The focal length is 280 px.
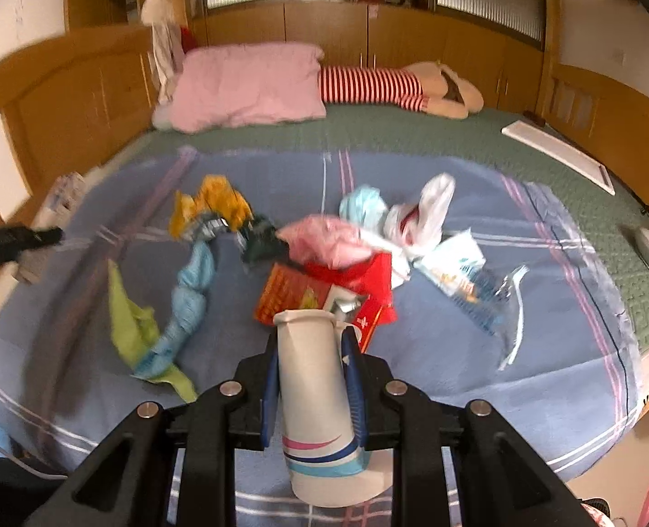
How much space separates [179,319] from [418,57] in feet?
4.80

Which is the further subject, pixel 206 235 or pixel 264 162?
pixel 264 162

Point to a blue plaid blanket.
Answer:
[455,361]

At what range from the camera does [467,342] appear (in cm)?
24.2

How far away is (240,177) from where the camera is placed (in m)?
0.48

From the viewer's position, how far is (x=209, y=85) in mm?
707

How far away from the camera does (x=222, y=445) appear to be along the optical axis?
0.05 metres

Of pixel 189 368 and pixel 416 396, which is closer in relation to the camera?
pixel 416 396

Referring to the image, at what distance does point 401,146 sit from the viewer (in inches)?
23.76

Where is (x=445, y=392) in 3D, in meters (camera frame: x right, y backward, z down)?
(0.106, -0.208, 0.111)

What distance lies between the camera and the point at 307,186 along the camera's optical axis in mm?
453

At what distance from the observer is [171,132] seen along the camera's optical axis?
788 mm

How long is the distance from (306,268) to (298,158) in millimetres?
344

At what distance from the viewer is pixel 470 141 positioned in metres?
0.68

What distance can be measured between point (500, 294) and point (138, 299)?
41.2cm

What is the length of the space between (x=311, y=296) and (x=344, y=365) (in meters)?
0.13

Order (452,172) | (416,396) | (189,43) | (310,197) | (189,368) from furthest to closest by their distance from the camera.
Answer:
(189,43) > (452,172) > (310,197) > (189,368) > (416,396)

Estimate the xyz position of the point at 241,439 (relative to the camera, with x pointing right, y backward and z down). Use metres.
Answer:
(-0.021, -0.061, 0.046)

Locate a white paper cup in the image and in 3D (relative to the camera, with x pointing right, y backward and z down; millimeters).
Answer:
[319,407], at (-2, -89, 50)
